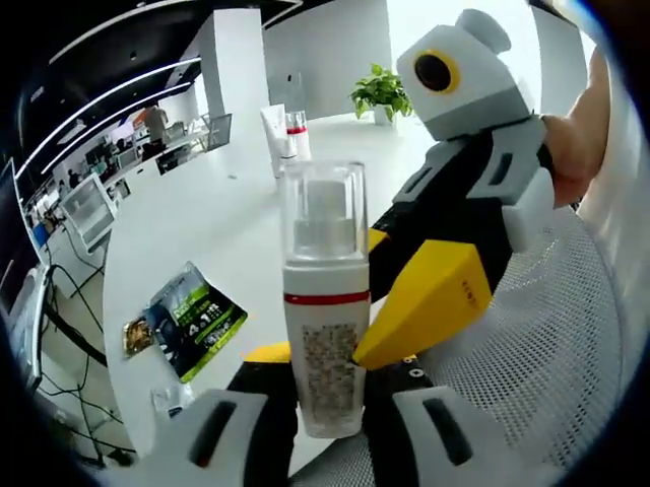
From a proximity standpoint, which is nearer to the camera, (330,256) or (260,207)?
(330,256)

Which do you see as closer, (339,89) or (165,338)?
(165,338)

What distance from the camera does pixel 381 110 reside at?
0.963 meters

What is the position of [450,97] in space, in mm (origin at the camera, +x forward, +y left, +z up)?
(79, -63, 76)

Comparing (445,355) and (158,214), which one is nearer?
(445,355)

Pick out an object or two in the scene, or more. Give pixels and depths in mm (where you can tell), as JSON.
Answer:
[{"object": "green sachet", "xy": [192, 323], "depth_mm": 208}, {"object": "white tube", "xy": [276, 137], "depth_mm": 364}, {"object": "white table", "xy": [214, 223], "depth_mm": 372}, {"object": "small brown packet", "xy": [137, 338]}, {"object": "red band", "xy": [298, 131]}, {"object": "pump bottle", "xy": [326, 304], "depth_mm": 63}]

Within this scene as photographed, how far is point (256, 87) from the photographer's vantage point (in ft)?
7.421

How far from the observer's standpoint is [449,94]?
0.078m

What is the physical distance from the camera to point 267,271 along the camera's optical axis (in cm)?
27.2

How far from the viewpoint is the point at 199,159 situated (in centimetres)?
83.1

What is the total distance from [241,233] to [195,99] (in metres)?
5.691

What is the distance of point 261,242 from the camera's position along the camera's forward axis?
12.54 inches

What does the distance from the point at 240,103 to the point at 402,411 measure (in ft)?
10.314

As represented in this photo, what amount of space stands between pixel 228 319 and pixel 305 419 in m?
0.177

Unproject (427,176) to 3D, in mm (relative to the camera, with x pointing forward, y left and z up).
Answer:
(105, -54, 37)

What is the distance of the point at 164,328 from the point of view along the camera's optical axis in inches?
7.83

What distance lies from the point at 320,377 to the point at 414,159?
646 millimetres

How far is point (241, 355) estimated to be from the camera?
0.184 metres
